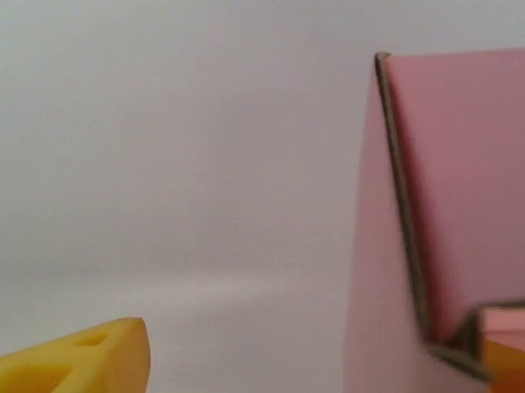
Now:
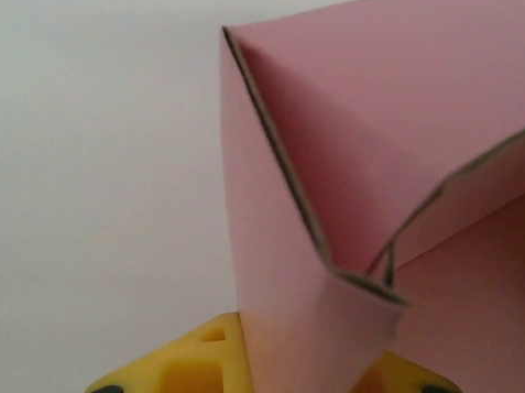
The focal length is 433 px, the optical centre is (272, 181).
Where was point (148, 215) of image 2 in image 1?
[159, 190]
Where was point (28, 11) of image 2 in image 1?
out of view
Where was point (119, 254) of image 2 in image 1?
[129, 240]
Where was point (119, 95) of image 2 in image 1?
[110, 43]
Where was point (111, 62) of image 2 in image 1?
[96, 1]
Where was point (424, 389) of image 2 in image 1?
on the gripper
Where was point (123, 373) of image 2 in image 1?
on the gripper
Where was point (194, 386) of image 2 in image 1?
on the gripper
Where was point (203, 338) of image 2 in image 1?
on the gripper
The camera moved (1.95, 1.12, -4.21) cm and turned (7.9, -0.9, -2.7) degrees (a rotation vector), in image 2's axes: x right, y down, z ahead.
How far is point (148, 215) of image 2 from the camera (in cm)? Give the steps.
Match in image 1: (159, 190)
Lens distortion: small
With the camera's turn undone = (159, 190) rotated by (-7.9, 0.9, 2.7) degrees = (163, 245)
Shift in y = 245 − 215 = 30 px
Pixels from centre = 245 − 181 = 64 px
Depth = (focal length × move down − pixels from centre × move ahead) / shift = (433 × 1.12 − 64 × (-4.21)) / 30 = (484.96 − (-269.44)) / 30 = 754.4 / 30 = 25.1 cm
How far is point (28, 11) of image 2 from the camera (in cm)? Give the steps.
Match in image 1: out of view, so can't triangulate
Estimated depth ≈ 28.8 cm
